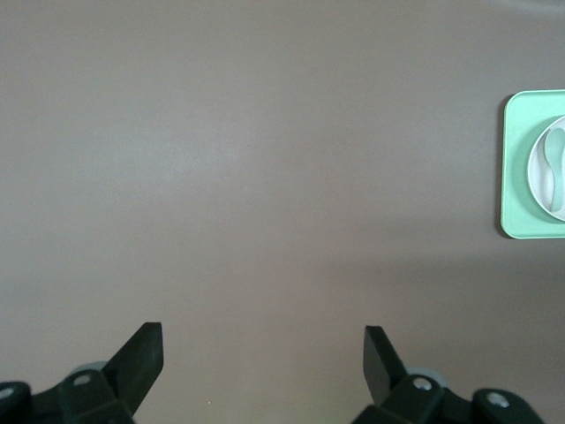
**Question:** So how far away from us is the point at (x=418, y=144) in this picture, in millimetres? Tell me briefly.
**Answer:** I'd say 625 millimeters.

**Question:** How far is the point at (x=324, y=108) from me, looking through this camera, in millimetres? Tell me briefly.
**Answer:** Roughly 623 millimeters.

**Question:** What's the z-distance of the point at (x=338, y=75) from the camera, in millimetres? Tell me briefly.
**Answer:** 617 millimeters, roughly.

**Question:** Please give distance of the point at (x=385, y=312) from the point at (x=282, y=376). (Unit: millimetres) Tell me briefly.
**Answer:** My estimate is 236 millimeters.

